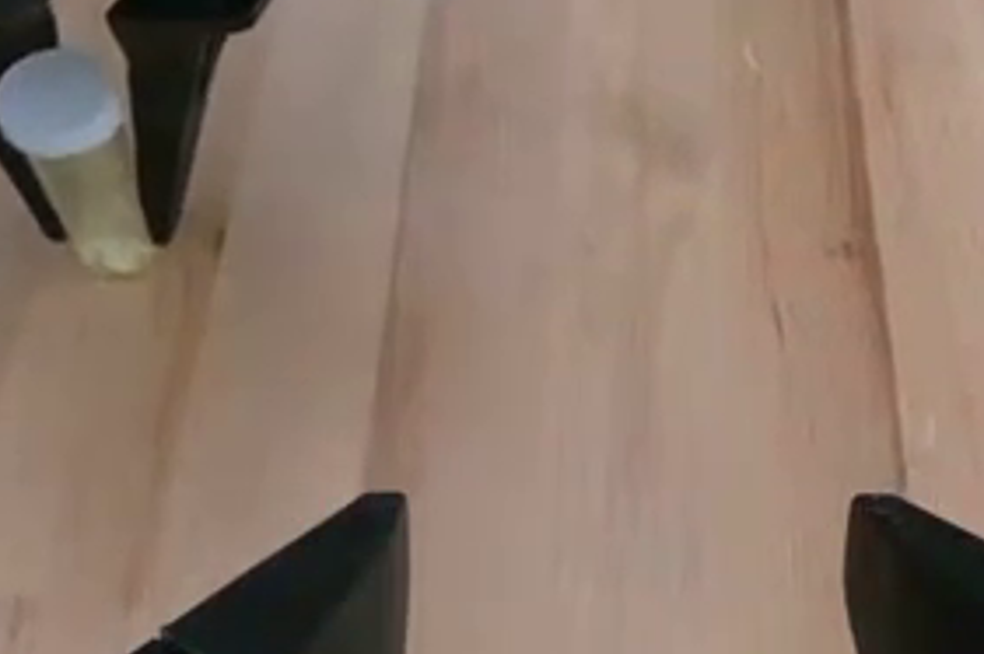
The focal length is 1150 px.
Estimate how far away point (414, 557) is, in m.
0.275
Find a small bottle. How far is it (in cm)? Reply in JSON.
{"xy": [57, 106], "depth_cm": 25.9}
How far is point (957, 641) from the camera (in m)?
0.084
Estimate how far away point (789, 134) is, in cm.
35.3
